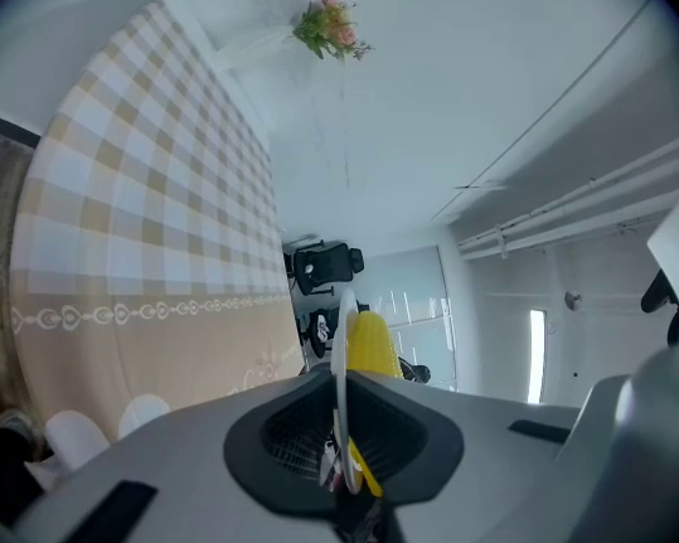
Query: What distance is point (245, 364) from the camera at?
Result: That's 0.9 ft.
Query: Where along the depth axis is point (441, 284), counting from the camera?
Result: Approximately 8.7 ft.
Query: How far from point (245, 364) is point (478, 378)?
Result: Looks like 12.0 ft.
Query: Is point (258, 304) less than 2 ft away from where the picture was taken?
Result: Yep.
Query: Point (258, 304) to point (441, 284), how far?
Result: Looks like 9.3 ft.
